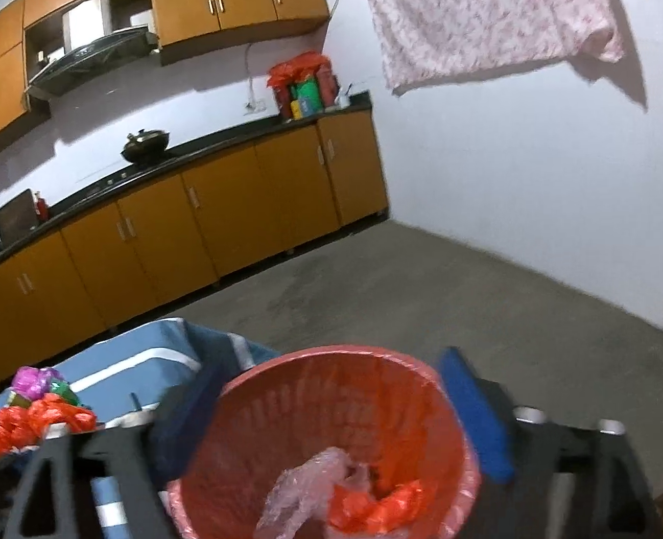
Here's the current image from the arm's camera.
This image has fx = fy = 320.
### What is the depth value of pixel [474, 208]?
139.2 cm

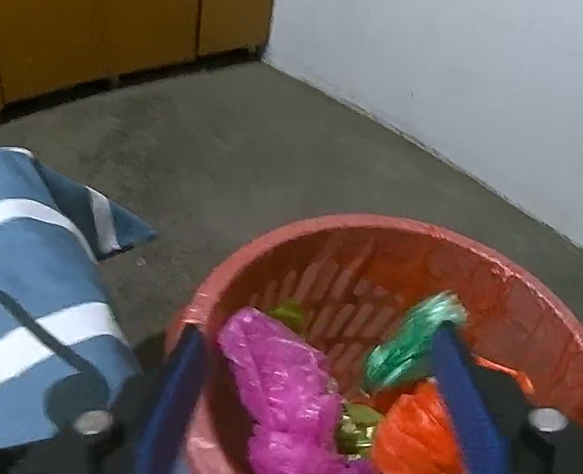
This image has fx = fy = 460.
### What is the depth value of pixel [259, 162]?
134.7 cm

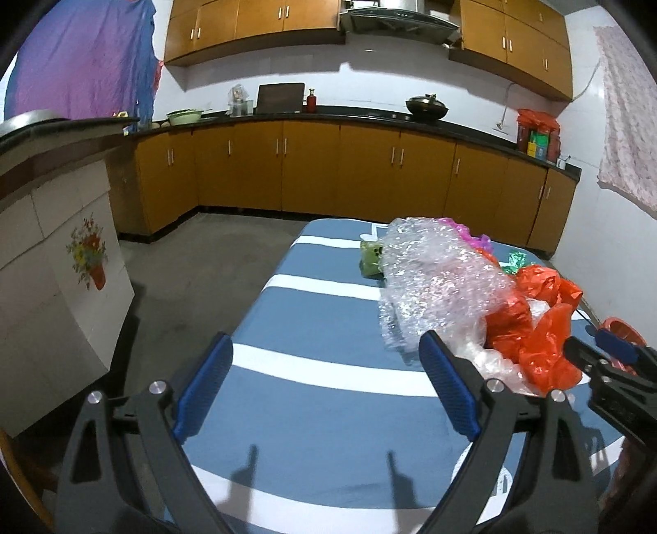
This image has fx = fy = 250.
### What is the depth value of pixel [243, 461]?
13.6 cm

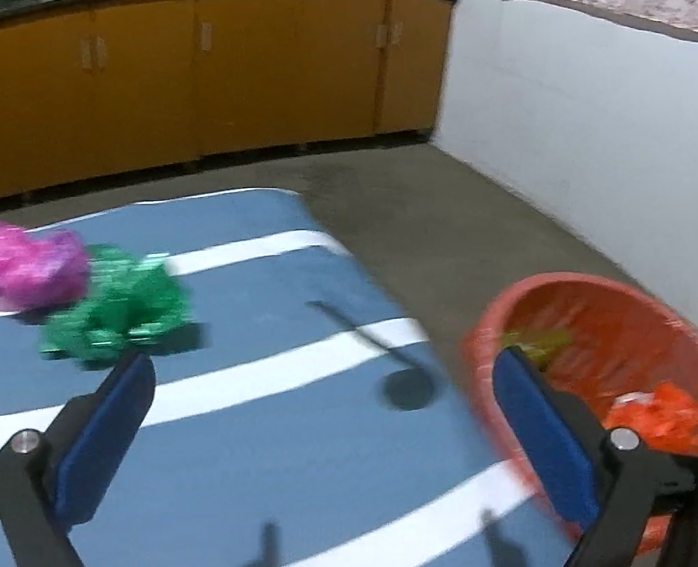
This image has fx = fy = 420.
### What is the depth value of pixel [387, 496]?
20.0 cm

